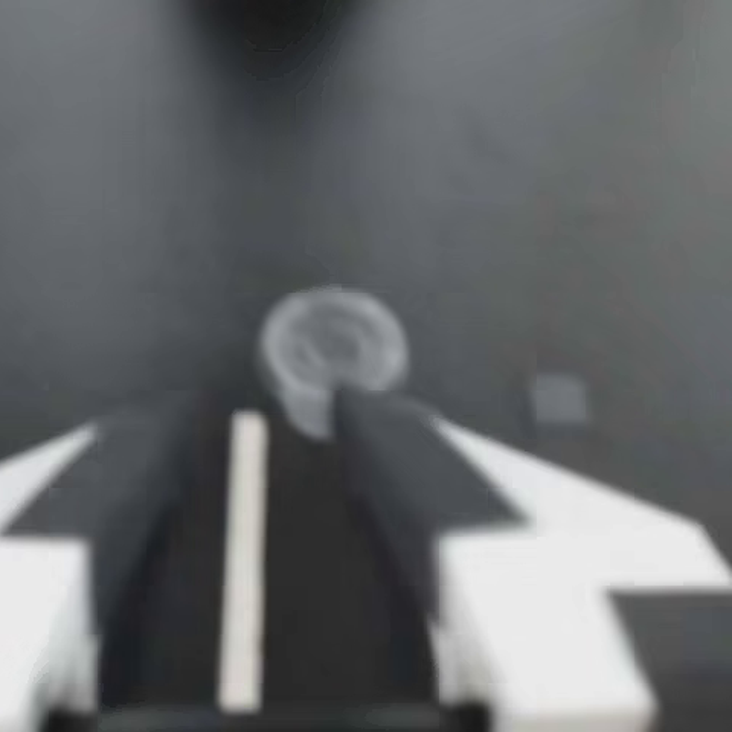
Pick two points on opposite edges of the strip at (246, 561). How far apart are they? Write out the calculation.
Actual size ≈ 1.2 cm
Endpoints: (224, 561), (264, 562)
Size in the image = √((264 − 224)² + (562 − 561)²) = 40 px
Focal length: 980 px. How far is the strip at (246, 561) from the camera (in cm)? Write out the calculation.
Depth = focal length × actual size / size in the image = 980 × 1.2 / 40 = 29.4 cm
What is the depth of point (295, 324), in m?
0.312
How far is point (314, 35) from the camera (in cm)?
44.7
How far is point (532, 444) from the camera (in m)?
0.319
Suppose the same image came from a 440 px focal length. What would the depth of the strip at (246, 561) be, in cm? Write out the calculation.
Depth = focal length × actual size / size in the image = 440 × 1.2 / 40 = 13.2 cm
